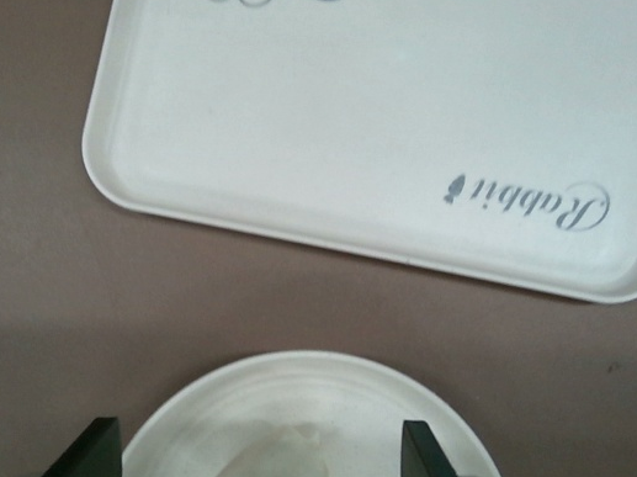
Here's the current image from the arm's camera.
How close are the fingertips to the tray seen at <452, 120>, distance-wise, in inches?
7.3

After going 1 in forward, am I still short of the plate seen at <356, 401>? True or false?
True.

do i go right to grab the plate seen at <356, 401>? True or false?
True.

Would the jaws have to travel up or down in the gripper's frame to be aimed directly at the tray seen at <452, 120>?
up

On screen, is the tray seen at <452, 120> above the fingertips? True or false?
True.

